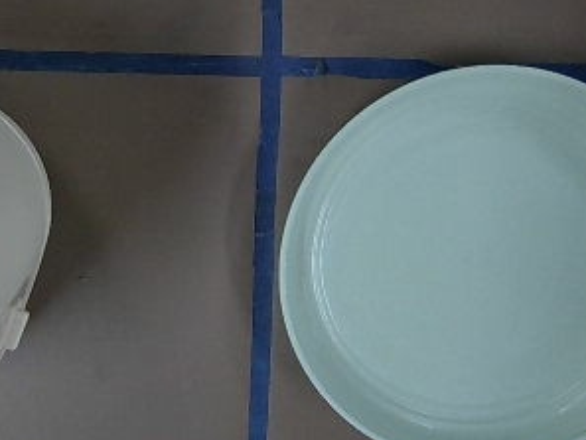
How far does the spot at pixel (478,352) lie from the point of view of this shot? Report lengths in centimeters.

The spot at pixel (478,352) sits 47.9 cm from the camera.

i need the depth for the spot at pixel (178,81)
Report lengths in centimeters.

Along the camera's viewing axis, the spot at pixel (178,81) is 44.8 cm out.

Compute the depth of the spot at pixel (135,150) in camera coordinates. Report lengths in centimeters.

The camera is separated from the spot at pixel (135,150) by 45.4 cm.

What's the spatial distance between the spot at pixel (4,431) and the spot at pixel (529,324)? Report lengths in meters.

The direct distance between the spot at pixel (4,431) and the spot at pixel (529,324) works out to 0.277 m.

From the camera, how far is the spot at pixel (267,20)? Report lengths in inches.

Measured from the camera, the spot at pixel (267,20) is 17.4 in away.

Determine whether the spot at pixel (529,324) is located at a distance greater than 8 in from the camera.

yes

